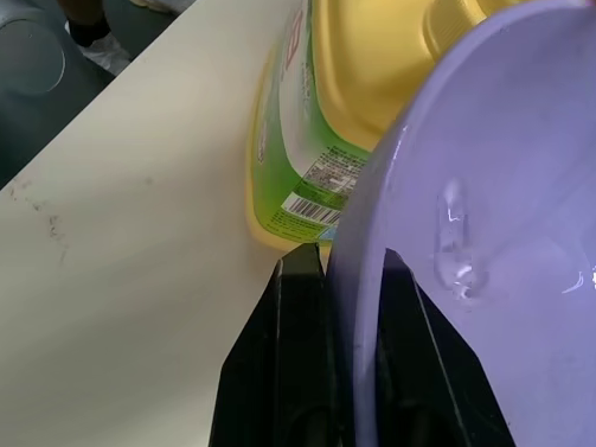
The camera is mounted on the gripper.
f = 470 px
Which is the far one, point column 24, row 179 or point column 529, row 297?
1: point column 24, row 179 2: point column 529, row 297
=> 1
Which is the far one, point column 593, row 253 or point column 359, row 428?
1: point column 359, row 428 2: point column 593, row 253
=> 2
Which is the far one, point column 21, row 240 or point column 497, row 317?
1: point column 21, row 240 2: point column 497, row 317
=> 1
